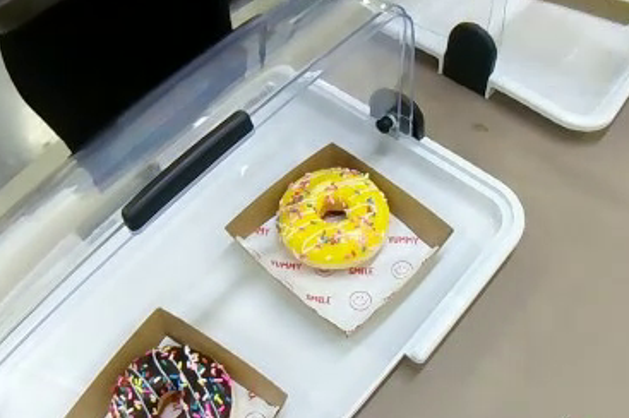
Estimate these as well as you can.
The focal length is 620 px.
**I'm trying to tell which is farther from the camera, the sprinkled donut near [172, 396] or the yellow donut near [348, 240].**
The yellow donut

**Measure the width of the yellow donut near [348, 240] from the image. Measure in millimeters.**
90 mm

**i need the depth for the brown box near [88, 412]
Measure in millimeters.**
431 mm

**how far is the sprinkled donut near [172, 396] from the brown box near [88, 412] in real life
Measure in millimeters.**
76 mm

